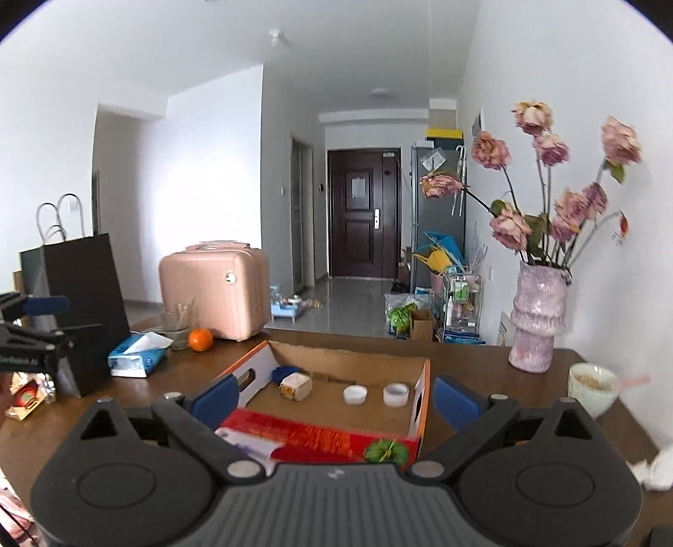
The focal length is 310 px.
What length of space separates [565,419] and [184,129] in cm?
376.9

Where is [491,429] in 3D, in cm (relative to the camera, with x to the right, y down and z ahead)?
(3.9, 3.2, 6.9)

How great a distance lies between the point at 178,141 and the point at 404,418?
359.7 centimetres

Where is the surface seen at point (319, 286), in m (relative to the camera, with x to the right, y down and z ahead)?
(-0.266, -0.260, 4.570)

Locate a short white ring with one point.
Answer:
[396, 394]

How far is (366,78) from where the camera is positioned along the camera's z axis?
9.231 feet

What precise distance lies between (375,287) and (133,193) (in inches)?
140.57

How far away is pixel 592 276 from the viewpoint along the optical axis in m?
0.607

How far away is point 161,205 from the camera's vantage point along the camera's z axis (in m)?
3.067

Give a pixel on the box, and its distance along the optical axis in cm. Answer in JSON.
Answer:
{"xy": [328, 438], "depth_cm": 37.0}

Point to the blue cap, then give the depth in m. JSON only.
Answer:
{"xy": [283, 373], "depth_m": 0.592}

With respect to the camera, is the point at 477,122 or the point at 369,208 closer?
the point at 477,122

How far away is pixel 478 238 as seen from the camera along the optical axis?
87.42 inches

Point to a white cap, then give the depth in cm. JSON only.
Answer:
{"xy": [356, 394], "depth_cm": 52.6}

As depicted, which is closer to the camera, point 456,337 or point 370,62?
point 456,337

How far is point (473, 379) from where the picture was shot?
1.924 ft

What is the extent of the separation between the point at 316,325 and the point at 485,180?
2.042 m

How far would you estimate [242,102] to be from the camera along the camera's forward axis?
8.383 feet

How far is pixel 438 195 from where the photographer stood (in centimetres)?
50.0

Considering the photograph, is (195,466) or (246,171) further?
(246,171)

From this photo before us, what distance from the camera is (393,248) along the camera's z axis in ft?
15.607
